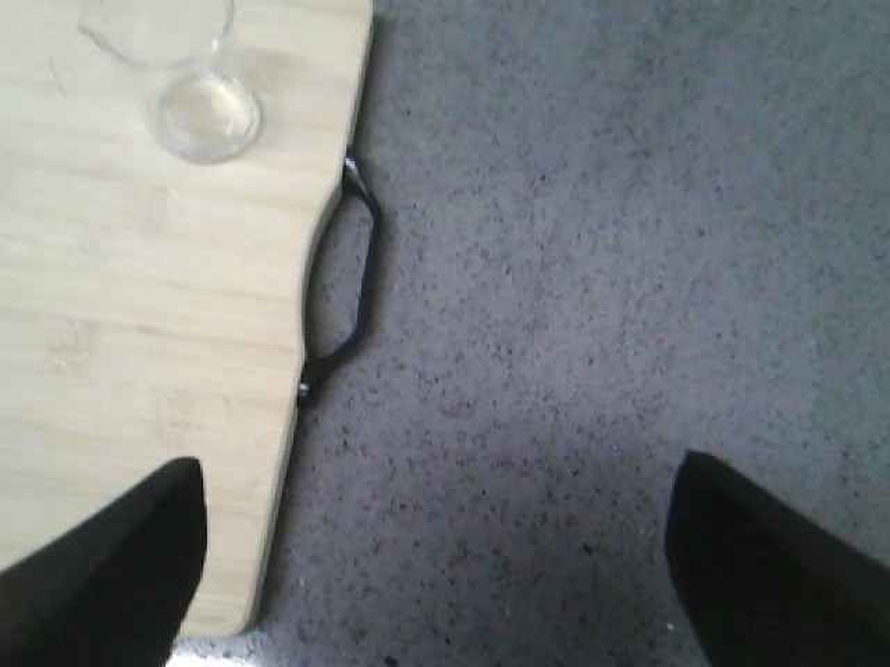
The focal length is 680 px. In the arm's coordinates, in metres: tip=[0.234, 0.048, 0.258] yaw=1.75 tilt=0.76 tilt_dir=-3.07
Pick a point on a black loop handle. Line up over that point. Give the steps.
Black loop handle: pixel (320, 368)
Spot straight below the gripper: (416, 560)
Gap right in the picture: about -0.037 m
Gap up in the picture: about 0.069 m
Picture right, in the arm's axes = (cos(yaw), sin(yaw)) = (cos(1.75), sin(1.75)) = (-0.178, 0.984)
Picture up, in the arm's axes = (-sin(yaw), cos(yaw)) = (-0.984, -0.178)
Move = gap right * picture right + gap up * picture up = -0.037 * (-0.178, 0.984) + 0.069 * (-0.984, -0.178) = (-0.061, -0.049) m
Target = tip + move = (0.234, 0.048) + (-0.061, -0.049) = (0.173, -0.001) m
Length of the move = sqrt((-0.061)^2 + (-0.049)^2) = 0.078 m
Lined up before moving (within 0.02 m)? 0.078 >= 0.02, so no
